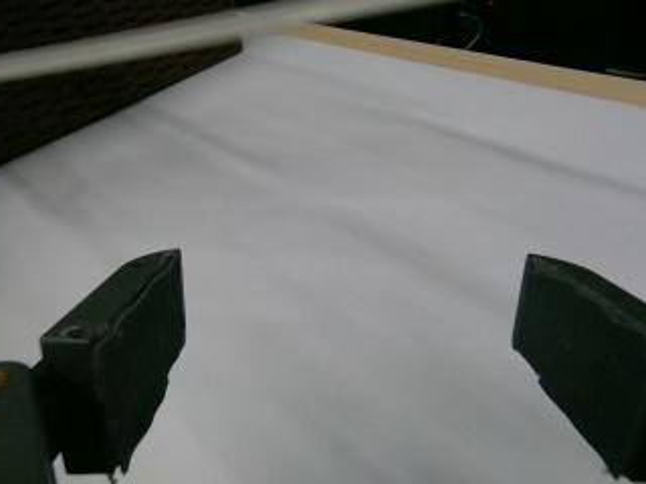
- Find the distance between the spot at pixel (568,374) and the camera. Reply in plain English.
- The spot at pixel (568,374) has a depth from the camera of 8.6 centimeters.
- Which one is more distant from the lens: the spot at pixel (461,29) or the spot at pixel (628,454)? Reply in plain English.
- Between the spot at pixel (461,29) and the spot at pixel (628,454), the greater distance from the camera belongs to the spot at pixel (461,29).
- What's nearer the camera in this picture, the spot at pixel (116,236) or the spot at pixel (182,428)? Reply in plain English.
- Between the spot at pixel (116,236) and the spot at pixel (182,428), the one closer to the camera is the spot at pixel (182,428).
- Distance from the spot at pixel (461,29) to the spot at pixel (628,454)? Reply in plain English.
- Measured point to point, the spot at pixel (628,454) and the spot at pixel (461,29) are 174.1 centimeters apart.
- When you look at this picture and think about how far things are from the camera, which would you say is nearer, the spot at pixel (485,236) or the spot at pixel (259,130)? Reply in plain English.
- In this photo, of the spot at pixel (485,236) and the spot at pixel (259,130), the one closer to the camera is the spot at pixel (485,236).
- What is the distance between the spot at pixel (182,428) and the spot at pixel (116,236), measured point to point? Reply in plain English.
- As the crow flies, the spot at pixel (182,428) to the spot at pixel (116,236) is 15.6 centimeters.
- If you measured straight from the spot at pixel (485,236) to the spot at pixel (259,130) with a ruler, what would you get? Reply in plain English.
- The actual distance between the spot at pixel (485,236) and the spot at pixel (259,130) is close to 21.3 centimeters.
